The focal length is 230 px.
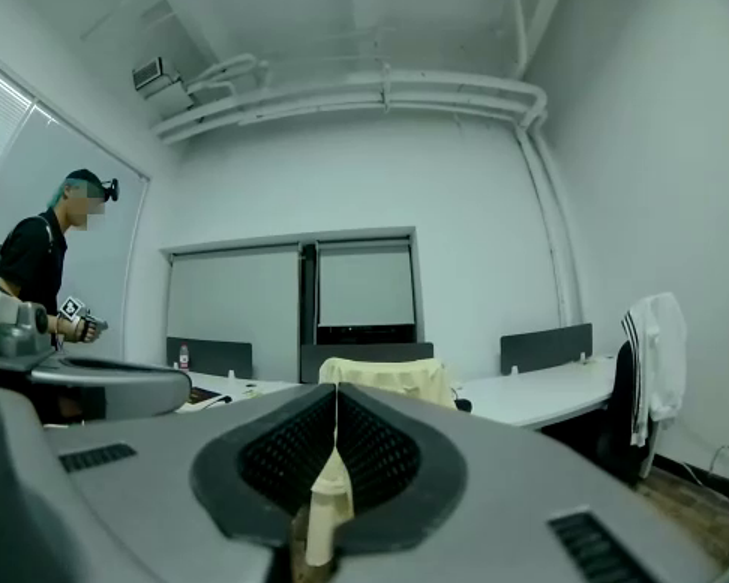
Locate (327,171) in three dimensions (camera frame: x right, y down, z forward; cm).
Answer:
(-26.9, -91.0, 156.6)

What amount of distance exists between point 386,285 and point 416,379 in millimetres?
1158

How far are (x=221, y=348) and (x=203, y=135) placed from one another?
2.158 m

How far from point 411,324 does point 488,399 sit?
0.733 metres

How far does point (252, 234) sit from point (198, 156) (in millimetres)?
1202

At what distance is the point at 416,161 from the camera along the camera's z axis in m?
1.555

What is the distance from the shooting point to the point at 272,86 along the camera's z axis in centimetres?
119.8

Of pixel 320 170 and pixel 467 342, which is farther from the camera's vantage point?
pixel 320 170

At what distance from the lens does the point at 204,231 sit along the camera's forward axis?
60.61 inches

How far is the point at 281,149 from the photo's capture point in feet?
5.305

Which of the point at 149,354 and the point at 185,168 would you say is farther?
the point at 185,168

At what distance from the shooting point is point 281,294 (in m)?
1.587

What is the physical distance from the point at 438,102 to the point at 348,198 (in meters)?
1.120

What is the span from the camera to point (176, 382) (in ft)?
0.385

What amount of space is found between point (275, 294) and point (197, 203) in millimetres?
1119

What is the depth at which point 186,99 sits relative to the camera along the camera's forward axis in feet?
4.003

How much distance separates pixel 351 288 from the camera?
163.2cm

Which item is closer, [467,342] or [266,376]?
[467,342]

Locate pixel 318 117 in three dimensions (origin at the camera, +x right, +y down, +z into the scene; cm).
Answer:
(-37.9, -153.3, 165.0)

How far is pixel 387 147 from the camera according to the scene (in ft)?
5.186

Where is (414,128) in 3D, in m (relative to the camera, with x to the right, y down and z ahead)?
(0.442, -1.337, 1.601)
